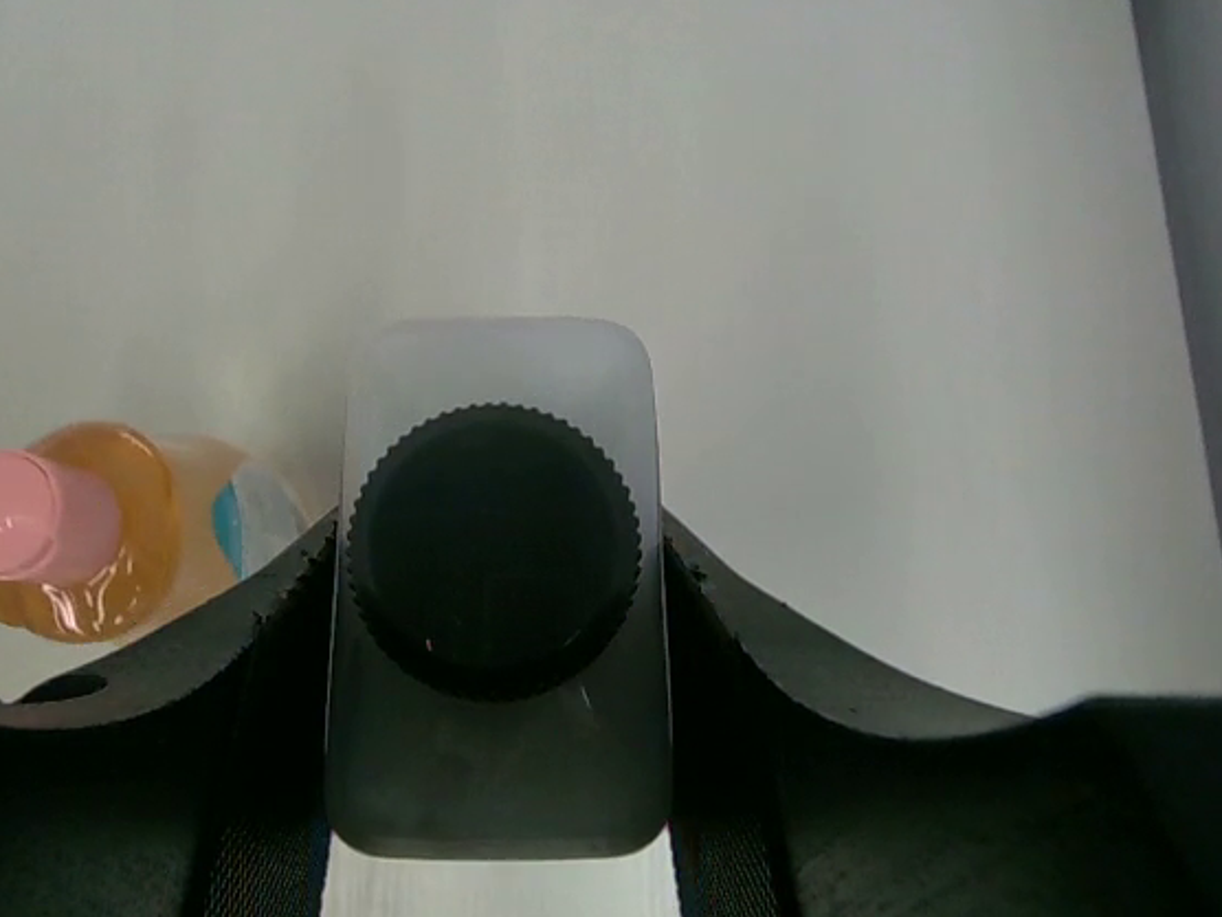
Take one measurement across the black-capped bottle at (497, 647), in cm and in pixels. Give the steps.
Actual span ≈ 7.1 cm
Edge pixels: (497, 319), (497, 856)
Apparent span = 856 - 319 = 537 px
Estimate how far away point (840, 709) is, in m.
0.068
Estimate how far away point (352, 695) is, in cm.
10.8
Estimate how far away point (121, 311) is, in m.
0.422
